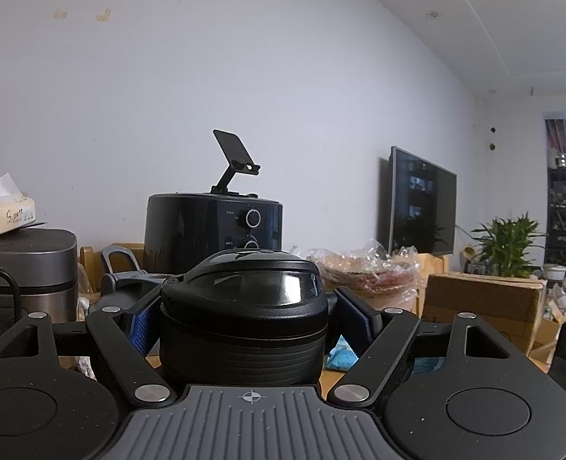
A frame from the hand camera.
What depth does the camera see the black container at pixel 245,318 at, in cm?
9.7cm
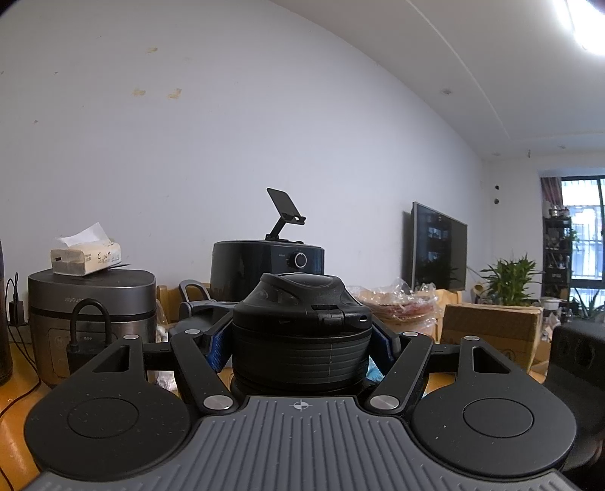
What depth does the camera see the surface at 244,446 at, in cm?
4.9cm
